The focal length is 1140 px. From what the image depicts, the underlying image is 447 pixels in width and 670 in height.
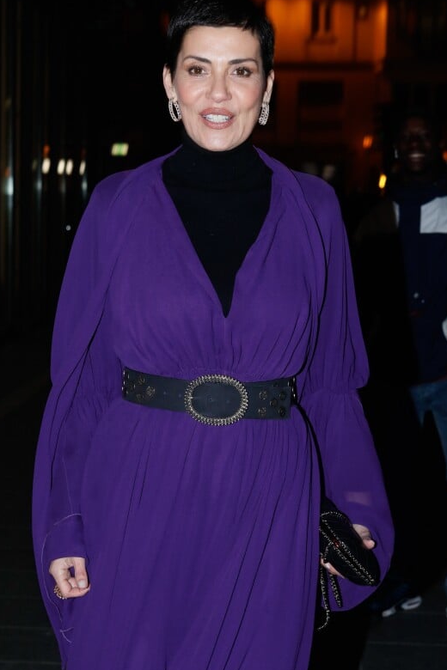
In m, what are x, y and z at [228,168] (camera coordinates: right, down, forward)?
(0.01, -0.36, 2.48)

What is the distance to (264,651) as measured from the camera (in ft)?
7.44

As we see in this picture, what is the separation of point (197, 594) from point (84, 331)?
1.94 ft

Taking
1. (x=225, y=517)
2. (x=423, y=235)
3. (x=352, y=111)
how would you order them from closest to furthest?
(x=225, y=517)
(x=423, y=235)
(x=352, y=111)

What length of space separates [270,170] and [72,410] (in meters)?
0.69

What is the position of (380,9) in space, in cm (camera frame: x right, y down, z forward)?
(694, -1443, 5045)

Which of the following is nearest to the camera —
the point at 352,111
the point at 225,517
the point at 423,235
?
the point at 225,517

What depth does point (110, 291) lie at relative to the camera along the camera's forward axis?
7.86ft

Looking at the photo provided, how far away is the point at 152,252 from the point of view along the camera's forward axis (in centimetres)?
238

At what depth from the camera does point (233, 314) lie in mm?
2297

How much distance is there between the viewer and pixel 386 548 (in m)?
2.52

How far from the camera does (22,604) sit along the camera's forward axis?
15.2 feet

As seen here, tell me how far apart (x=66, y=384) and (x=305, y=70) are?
49.8 metres

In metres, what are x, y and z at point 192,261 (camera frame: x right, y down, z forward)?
(-0.06, -0.15, 2.35)

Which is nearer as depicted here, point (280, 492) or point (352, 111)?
point (280, 492)

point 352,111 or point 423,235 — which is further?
point 352,111

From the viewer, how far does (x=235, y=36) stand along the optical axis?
238 cm

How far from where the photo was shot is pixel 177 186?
250 cm

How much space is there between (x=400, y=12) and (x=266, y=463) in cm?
4986

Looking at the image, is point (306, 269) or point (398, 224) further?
point (398, 224)

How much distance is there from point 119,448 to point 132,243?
43 centimetres

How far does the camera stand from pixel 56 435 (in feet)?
7.95

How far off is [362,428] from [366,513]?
186mm
